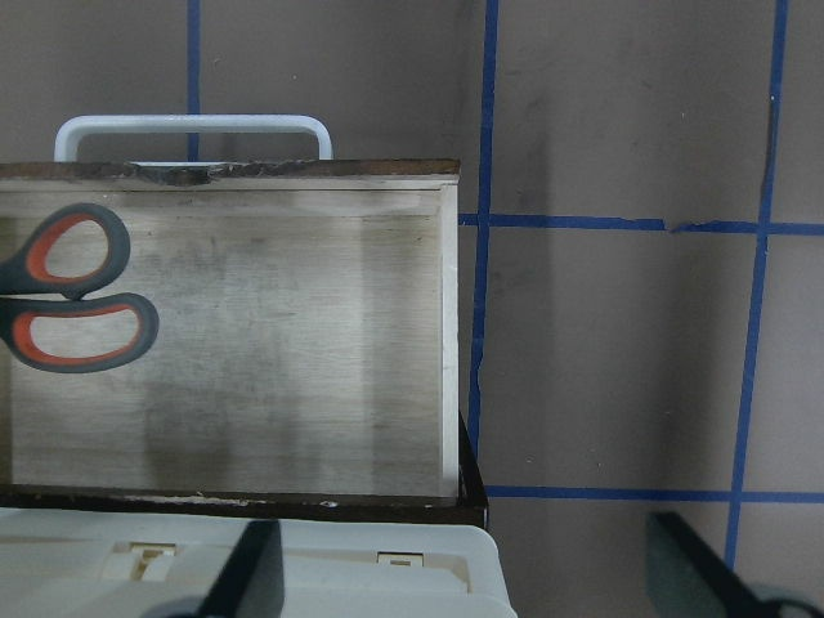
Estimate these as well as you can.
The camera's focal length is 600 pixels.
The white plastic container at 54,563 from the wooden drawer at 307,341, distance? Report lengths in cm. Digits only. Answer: 18.4
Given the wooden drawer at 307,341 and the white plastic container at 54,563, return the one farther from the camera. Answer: wooden drawer
